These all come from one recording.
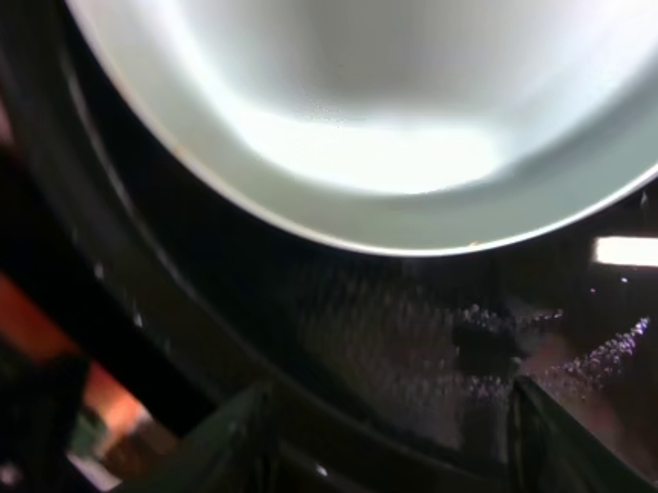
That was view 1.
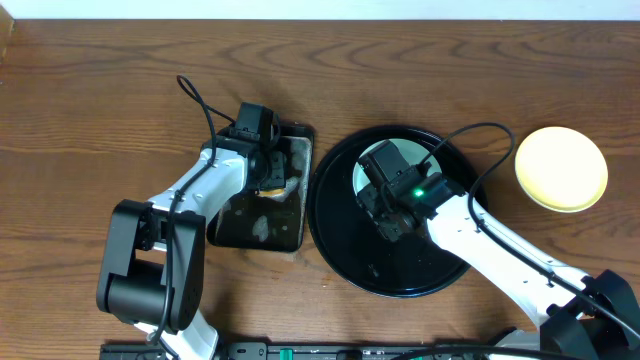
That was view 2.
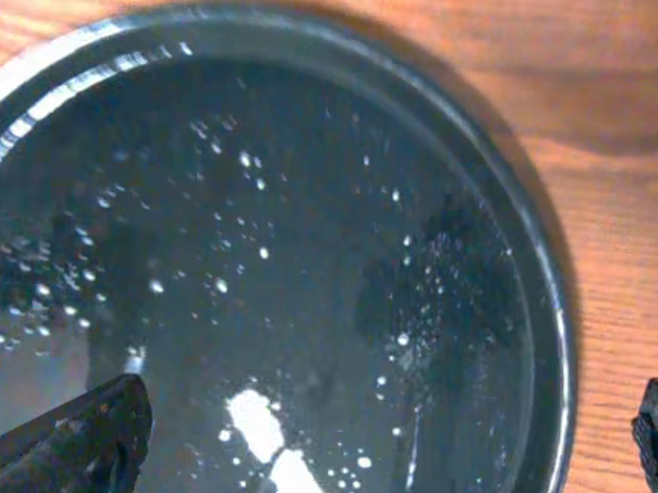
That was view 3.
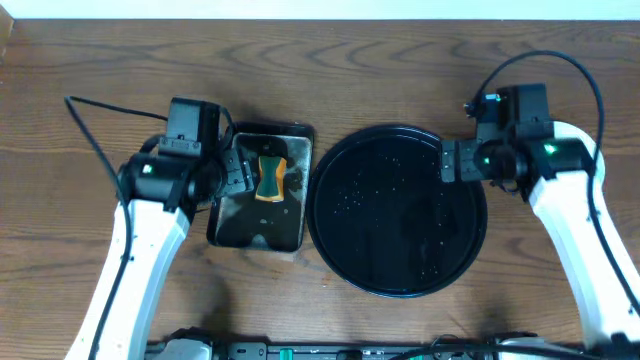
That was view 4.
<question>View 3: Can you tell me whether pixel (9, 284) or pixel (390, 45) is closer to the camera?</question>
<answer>pixel (390, 45)</answer>
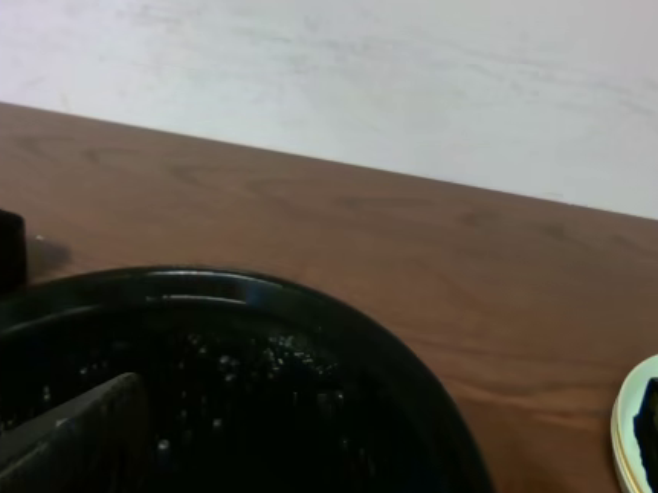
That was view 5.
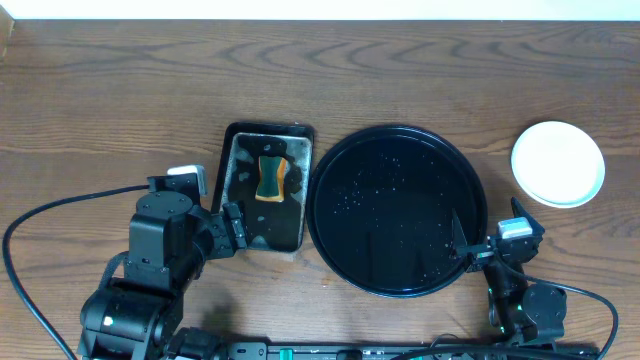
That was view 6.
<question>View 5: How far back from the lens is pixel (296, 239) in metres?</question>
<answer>0.467 m</answer>
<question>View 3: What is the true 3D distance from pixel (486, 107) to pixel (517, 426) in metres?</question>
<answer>0.157 m</answer>
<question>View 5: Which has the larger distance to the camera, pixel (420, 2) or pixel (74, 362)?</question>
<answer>pixel (420, 2)</answer>
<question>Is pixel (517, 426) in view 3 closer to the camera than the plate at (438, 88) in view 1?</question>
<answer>nope</answer>
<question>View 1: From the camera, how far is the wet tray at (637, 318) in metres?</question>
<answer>0.141 m</answer>
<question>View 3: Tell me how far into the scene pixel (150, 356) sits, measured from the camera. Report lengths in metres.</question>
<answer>0.275 m</answer>
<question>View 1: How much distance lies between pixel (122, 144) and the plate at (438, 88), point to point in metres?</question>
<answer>0.127 m</answer>
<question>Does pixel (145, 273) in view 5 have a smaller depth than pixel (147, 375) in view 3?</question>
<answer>nope</answer>
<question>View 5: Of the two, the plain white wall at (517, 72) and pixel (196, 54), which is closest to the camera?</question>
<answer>the plain white wall at (517, 72)</answer>
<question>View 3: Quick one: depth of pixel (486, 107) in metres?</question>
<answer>0.238 m</answer>
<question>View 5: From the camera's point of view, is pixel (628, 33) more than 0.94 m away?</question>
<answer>nope</answer>
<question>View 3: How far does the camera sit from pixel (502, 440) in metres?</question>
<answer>0.233 m</answer>
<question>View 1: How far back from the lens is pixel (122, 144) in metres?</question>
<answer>0.200 m</answer>
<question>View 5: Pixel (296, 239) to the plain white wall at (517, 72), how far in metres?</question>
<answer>0.310 m</answer>
